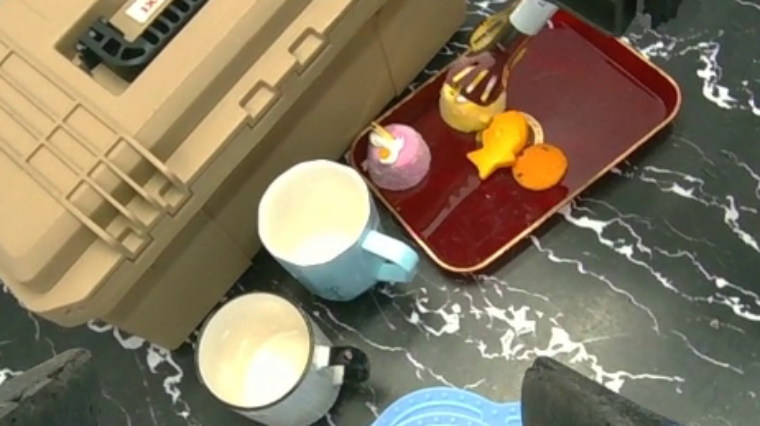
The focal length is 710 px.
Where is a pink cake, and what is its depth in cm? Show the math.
Pixel: (397, 148)
Edge pixels: (391, 189), (404, 126)
Size in the image = √((404 − 391)² + (189 − 126)²) = 64 px
Physical size ≈ 5.3 cm
Depth = focal length × physical size / size in the image = 710 × 5.3 / 64 = 58.8 cm
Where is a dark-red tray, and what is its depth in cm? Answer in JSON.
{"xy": [601, 97], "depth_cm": 59.4}
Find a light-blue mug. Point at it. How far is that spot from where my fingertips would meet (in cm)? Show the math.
Where the fingertips would meet: at (307, 363), depth ≈ 14.9 cm
Light-blue mug: at (319, 221), depth ≈ 50.6 cm
Forward = object depth − fingertip depth = 50.6 − 14.9 = 35.7 cm
Right of the fingertips ≈ 0.3 cm
Down from the fingertips ≈ -5.8 cm
Total distance = √(forward² + right² + down²) = √(35.7² + 0.3² + (-5.8)²) = 36.2 cm
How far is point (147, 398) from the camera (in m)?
0.616
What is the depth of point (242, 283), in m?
0.626
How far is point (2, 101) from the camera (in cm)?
47.9
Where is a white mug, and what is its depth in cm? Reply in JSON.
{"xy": [272, 369], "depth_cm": 49.4}
